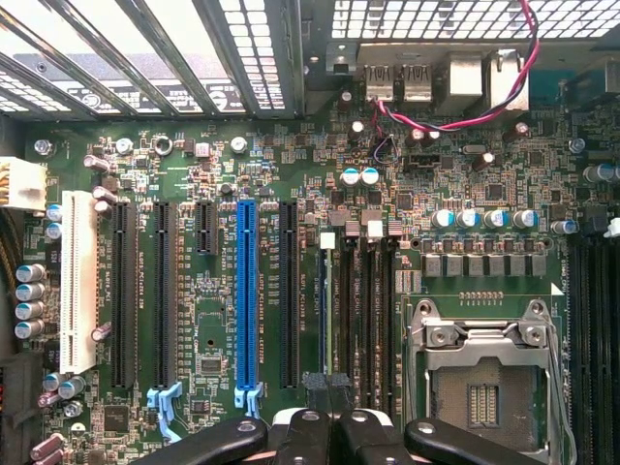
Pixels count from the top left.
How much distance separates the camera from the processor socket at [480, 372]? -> 7.3 inches
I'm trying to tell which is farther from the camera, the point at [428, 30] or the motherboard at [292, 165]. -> the motherboard at [292, 165]
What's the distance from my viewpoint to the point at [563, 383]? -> 7.4 inches
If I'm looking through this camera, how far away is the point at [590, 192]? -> 7.6 inches
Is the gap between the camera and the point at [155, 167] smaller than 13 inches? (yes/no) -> yes
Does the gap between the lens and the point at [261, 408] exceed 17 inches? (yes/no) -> no
